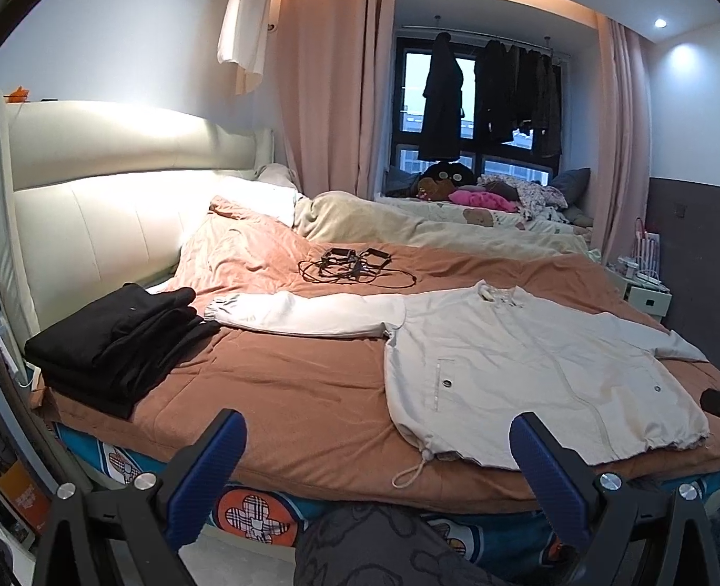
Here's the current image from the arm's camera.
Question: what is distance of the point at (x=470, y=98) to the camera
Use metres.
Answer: 2.338 metres

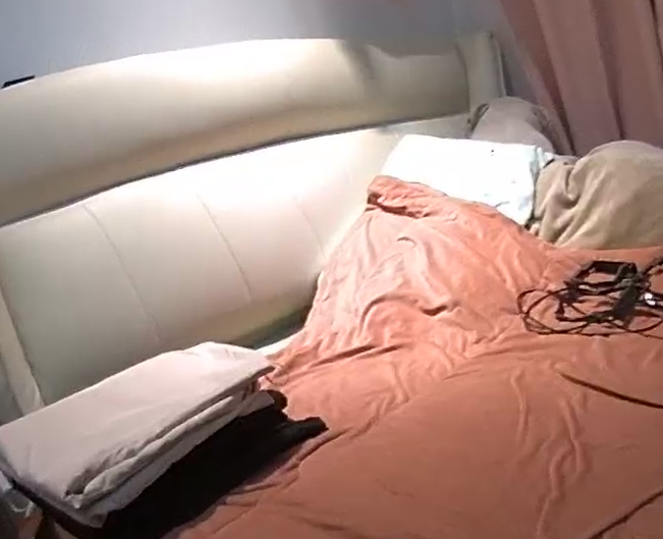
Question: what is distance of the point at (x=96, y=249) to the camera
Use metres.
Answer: 1.169 metres

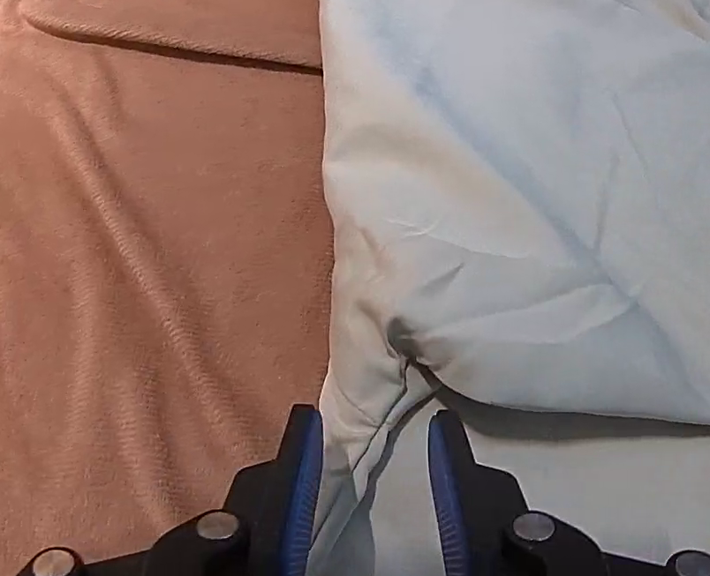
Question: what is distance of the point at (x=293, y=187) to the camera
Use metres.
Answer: 0.196 metres

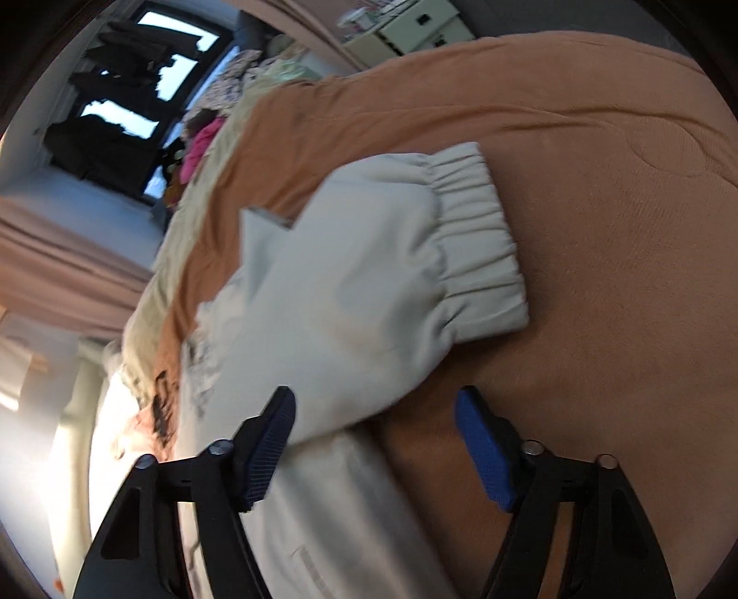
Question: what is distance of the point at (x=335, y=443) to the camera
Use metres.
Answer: 0.144 metres

